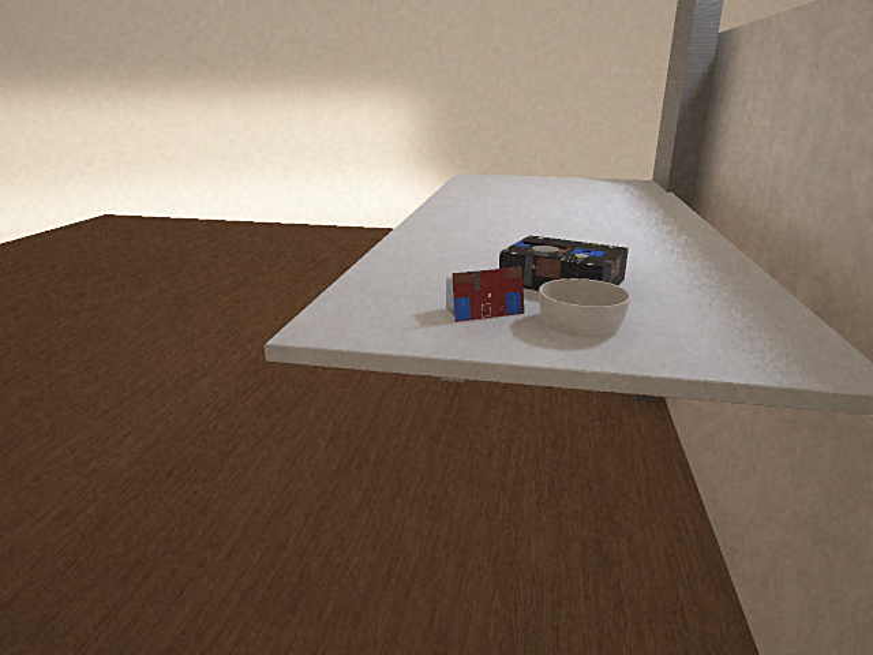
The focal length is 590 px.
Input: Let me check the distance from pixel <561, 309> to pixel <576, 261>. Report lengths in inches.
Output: 8.0
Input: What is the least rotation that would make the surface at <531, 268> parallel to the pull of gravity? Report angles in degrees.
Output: 0
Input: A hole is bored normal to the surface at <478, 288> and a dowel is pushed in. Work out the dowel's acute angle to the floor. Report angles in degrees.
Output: 15
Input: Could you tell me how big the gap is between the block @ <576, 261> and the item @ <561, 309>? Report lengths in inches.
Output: 2.0
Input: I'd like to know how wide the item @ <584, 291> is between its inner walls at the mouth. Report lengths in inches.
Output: 5.4
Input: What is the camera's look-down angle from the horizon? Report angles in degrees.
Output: 22
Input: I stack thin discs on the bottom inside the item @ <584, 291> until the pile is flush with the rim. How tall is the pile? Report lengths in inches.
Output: 1.9
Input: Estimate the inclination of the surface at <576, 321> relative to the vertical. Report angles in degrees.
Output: 11
